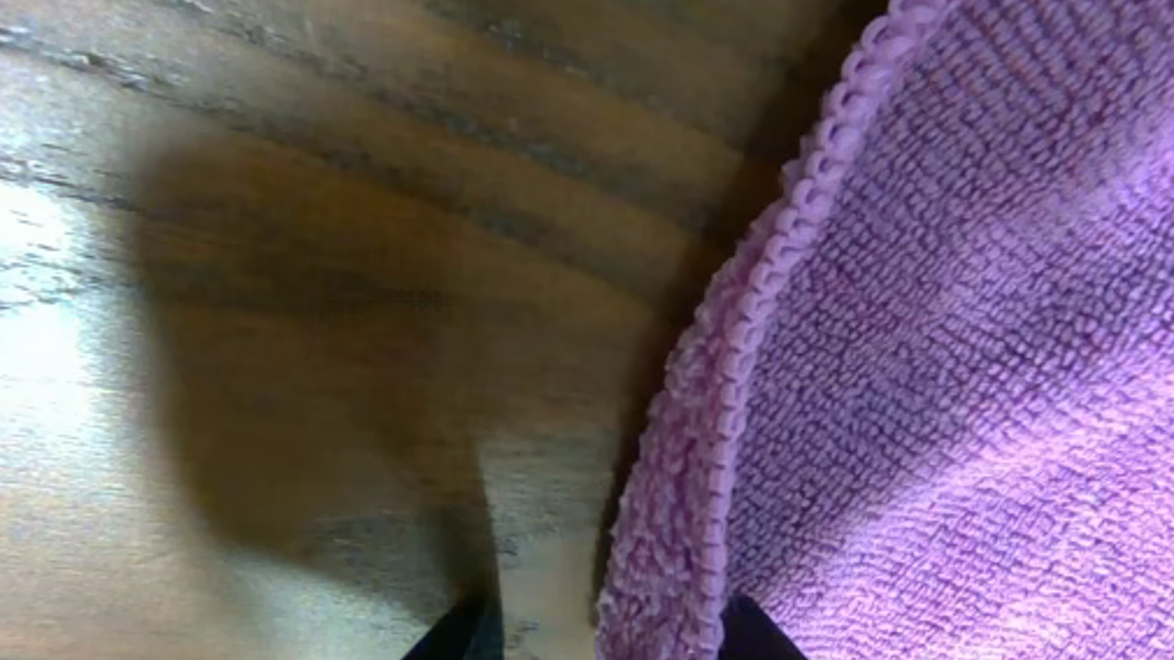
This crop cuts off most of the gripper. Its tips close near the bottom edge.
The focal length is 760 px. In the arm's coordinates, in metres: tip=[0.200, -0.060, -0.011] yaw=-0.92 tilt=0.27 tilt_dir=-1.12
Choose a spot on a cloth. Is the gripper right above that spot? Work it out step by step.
Cloth: pixel (991, 442)
Where the gripper would land: (593, 633)
Error right in the image ≈ 0.049 m
Error up in the image ≈ 0.024 m
Image right, in the arm's axes = (cos(yaw), sin(yaw)) = (cos(-0.92), sin(-0.92)) = (0.606, -0.796)
Image up, in the arm's axes = (-sin(yaw), cos(yaw)) = (0.796, 0.606)
Move = error right × image right + error up × image up = 0.049 × (0.606, -0.796) + 0.024 × (0.796, 0.606) = (0.049, -0.024) m
Goal = tip + move = (0.200, -0.060) + (0.049, -0.024) = (0.249, -0.084) m
Distance to move = √(0.049² + (-0.024)²) = 0.055 m
Lined up (within 0.02 m)? 0.055 ≥ 0.02, so no
